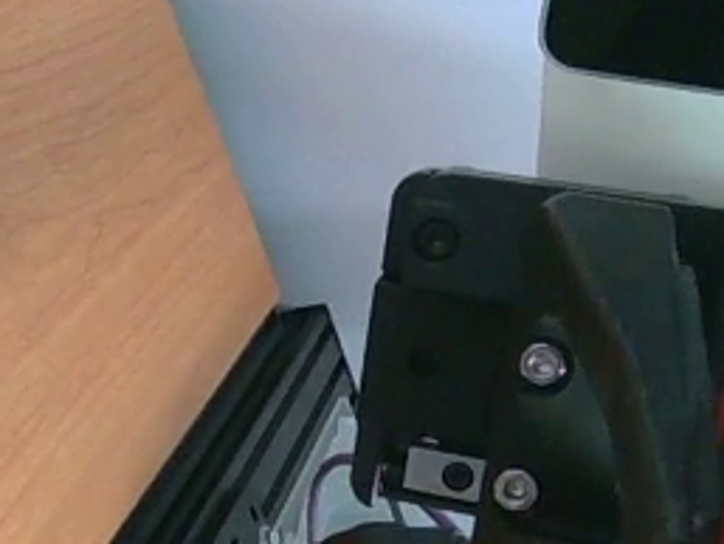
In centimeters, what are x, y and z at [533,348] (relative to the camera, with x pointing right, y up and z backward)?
(2.7, -1.2, -17.6)

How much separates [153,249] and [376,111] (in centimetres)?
21.0

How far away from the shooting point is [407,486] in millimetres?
208

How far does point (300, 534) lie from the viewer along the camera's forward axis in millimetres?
709

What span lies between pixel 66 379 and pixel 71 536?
2.94 inches

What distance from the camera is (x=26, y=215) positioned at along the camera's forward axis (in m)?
0.510

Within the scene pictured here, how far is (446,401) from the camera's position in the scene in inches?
8.05

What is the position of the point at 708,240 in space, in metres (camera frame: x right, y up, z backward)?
(0.053, 0.004, -0.177)

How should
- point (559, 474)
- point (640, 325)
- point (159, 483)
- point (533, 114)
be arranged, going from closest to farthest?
1. point (640, 325)
2. point (559, 474)
3. point (159, 483)
4. point (533, 114)

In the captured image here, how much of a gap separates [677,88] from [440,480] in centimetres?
7.9

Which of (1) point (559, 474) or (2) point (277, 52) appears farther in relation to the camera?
(2) point (277, 52)

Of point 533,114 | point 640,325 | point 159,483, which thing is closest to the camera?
point 640,325

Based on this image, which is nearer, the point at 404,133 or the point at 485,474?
the point at 485,474

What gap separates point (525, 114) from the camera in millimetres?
735

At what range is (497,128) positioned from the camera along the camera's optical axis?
2.437 feet

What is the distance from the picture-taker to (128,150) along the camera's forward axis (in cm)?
61.3

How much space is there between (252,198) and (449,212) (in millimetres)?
621

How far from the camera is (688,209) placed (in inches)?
7.10

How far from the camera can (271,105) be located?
771 mm

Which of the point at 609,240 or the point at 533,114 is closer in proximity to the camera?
the point at 609,240

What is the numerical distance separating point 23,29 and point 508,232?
0.418 meters

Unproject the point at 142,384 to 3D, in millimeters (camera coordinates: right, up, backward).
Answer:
(-116, -59, -573)
